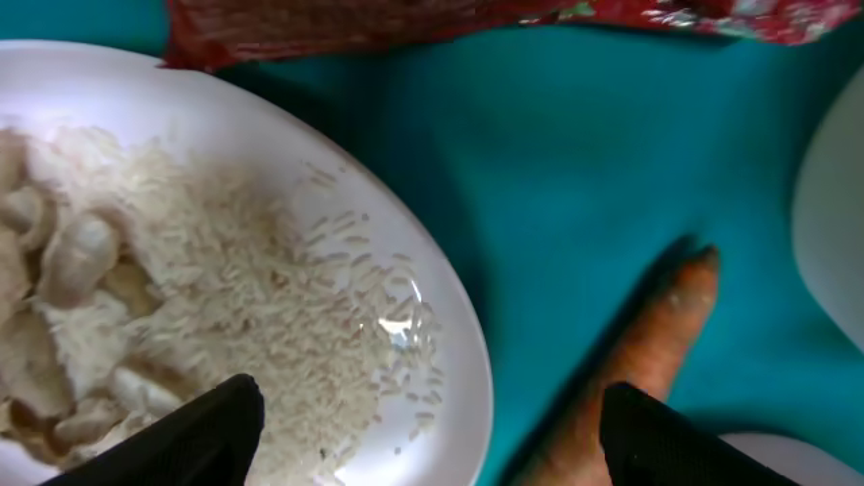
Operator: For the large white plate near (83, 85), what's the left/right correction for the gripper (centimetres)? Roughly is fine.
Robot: Approximately 8 centimetres to the left.
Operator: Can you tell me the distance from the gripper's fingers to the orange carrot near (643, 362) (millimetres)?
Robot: Around 63 millimetres to the orange carrot near (643, 362).
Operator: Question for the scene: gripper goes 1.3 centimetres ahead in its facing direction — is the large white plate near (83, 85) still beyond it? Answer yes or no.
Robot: Yes
